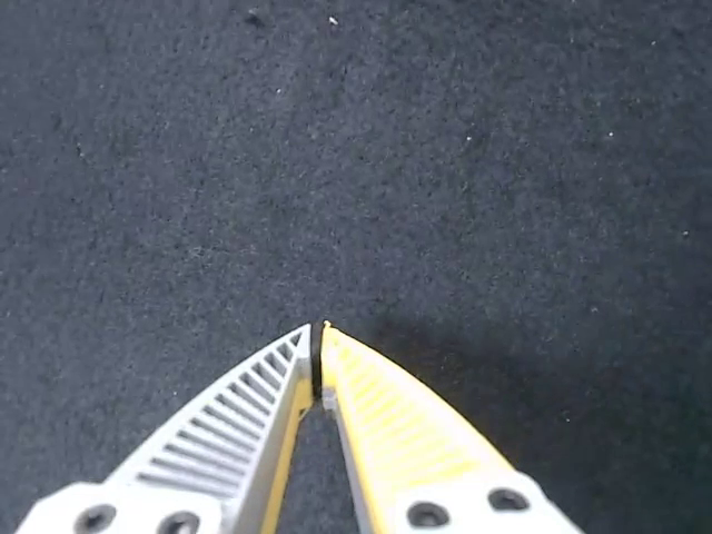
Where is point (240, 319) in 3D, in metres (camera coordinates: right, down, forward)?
(-0.031, 0.018, 0.152)

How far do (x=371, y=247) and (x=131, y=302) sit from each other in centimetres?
7.7

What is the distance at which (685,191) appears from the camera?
140 mm

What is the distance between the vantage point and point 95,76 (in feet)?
0.57

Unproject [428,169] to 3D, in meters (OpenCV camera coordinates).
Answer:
(0.025, -0.027, 0.151)

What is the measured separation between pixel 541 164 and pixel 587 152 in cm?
1.3

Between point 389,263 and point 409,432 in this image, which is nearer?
point 409,432

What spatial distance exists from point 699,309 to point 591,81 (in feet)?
0.23

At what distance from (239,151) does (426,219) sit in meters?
0.06

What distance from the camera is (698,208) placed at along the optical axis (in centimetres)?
13.9

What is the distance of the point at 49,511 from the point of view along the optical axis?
71mm

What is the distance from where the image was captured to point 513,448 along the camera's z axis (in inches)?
5.37

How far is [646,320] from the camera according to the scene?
5.37 inches

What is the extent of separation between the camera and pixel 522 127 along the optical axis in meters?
0.15

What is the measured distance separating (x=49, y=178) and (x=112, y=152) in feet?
0.08

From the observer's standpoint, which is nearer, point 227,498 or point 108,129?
point 227,498

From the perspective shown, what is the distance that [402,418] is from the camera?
95 millimetres

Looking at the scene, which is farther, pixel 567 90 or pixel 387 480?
pixel 567 90

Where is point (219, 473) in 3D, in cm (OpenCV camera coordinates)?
(-2.0, 3.4, 8.2)

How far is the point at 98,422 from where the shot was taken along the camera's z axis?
0.506 ft

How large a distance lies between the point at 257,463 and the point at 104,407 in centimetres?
9.2
